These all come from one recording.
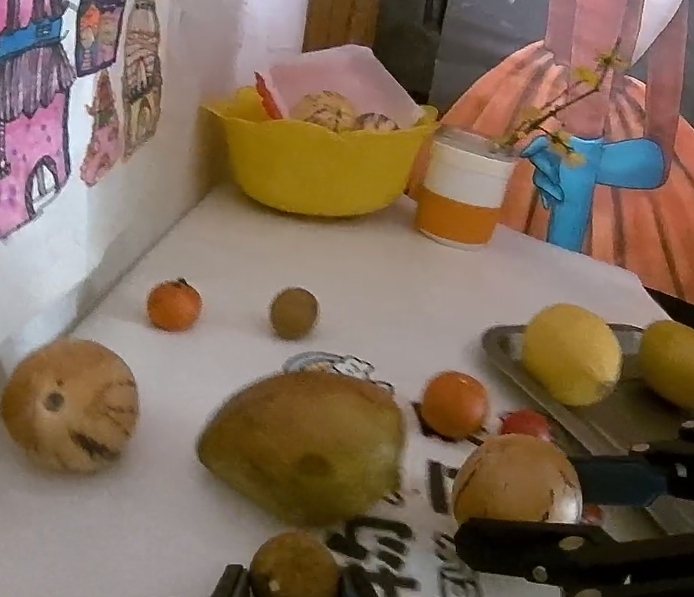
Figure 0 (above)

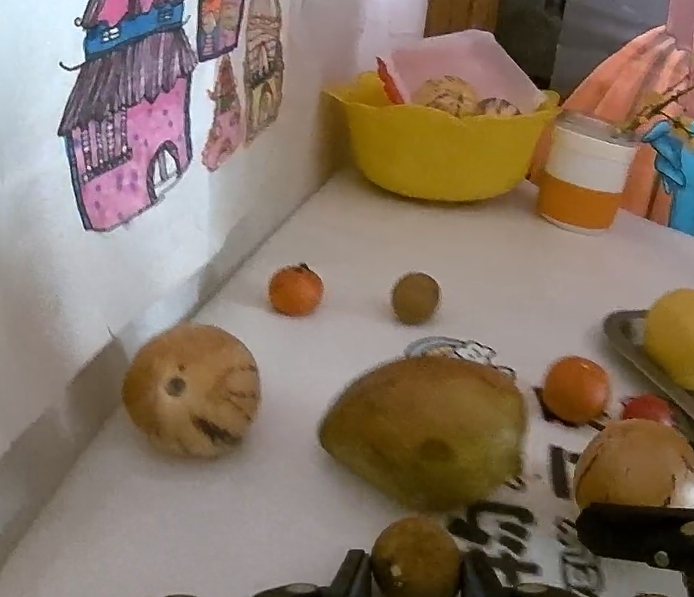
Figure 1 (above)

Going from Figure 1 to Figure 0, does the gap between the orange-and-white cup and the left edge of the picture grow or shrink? Shrink
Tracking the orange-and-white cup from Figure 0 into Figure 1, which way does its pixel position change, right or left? Right
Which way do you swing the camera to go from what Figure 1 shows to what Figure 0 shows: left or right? Right
